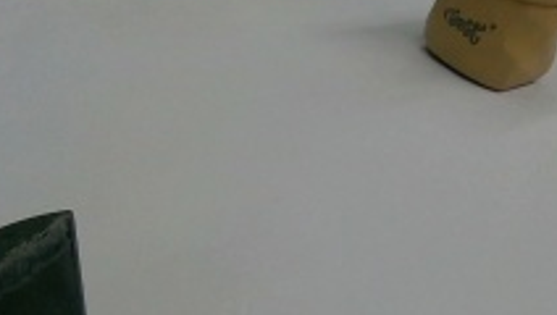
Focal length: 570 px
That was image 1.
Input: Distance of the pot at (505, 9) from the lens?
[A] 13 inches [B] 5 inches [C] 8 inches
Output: [A]
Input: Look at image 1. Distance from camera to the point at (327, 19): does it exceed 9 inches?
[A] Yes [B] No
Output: [A]
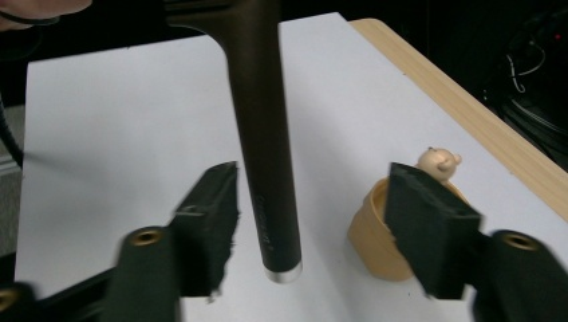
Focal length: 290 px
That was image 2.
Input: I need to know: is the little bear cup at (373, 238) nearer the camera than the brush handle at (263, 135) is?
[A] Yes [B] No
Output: [B]
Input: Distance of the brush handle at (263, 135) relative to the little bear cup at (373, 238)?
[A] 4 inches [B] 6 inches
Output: [B]
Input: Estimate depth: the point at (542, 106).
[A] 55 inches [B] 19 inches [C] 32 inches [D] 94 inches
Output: [A]
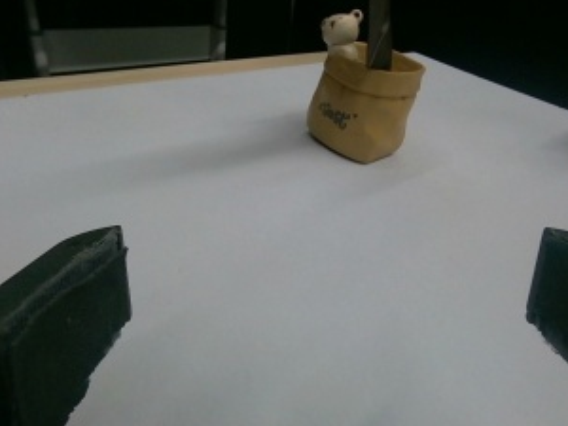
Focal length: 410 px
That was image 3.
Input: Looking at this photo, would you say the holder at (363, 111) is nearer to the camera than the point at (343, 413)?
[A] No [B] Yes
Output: [A]
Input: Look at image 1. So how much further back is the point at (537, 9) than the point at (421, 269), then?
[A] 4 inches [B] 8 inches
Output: [A]
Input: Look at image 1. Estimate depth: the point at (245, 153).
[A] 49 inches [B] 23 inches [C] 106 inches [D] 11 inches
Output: [D]
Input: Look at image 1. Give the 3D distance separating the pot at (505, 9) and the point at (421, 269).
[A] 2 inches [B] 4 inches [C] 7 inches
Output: [C]
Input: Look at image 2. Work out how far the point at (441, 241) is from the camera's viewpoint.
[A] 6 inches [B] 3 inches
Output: [B]
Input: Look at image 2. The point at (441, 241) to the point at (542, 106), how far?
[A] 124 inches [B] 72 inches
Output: [B]
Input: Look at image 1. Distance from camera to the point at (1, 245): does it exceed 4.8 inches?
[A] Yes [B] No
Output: [B]
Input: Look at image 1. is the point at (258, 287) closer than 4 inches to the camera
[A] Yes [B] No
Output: [B]
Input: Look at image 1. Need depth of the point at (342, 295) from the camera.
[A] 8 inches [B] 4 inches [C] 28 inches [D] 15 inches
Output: [A]
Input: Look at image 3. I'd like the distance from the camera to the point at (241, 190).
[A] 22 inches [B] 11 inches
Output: [B]
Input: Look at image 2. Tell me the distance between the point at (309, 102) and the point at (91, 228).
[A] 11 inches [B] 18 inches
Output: [A]
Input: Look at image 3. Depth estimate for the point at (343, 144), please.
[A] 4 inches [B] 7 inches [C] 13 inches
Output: [C]
